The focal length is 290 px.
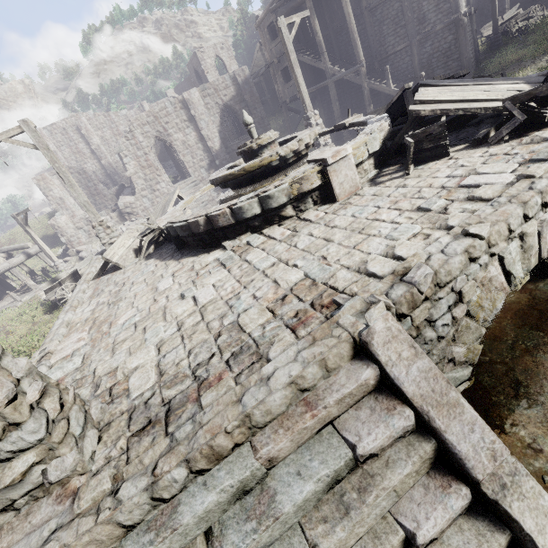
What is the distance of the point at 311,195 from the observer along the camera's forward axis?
5.25 meters

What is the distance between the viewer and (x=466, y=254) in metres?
2.59

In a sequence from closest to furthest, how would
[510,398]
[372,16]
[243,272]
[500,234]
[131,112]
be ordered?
[500,234], [510,398], [243,272], [372,16], [131,112]

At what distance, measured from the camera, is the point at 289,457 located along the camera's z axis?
2116mm

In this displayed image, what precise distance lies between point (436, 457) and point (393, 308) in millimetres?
1092

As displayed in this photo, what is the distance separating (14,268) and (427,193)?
24.0 metres

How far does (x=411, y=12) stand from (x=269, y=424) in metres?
24.3

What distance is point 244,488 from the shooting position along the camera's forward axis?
197 cm

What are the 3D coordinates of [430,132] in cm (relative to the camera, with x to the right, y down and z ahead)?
(261, -236, 481)

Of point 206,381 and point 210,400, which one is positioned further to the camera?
point 206,381

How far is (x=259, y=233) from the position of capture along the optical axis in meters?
5.53

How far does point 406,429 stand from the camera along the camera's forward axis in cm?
206

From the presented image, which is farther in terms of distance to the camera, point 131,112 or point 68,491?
point 131,112

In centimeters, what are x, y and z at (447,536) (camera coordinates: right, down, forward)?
(116, 176, 194)

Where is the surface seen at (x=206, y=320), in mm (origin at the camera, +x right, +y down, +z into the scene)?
(-855, 581, 3595)

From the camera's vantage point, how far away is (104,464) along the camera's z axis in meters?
2.31

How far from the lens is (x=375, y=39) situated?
19290 millimetres

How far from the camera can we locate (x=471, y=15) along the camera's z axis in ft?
58.9

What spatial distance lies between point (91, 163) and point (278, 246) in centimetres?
4461

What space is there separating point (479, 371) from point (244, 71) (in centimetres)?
2914

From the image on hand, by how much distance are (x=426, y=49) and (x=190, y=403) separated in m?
24.0

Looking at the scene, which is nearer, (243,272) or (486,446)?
(486,446)

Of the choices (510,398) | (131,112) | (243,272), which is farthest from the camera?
(131,112)
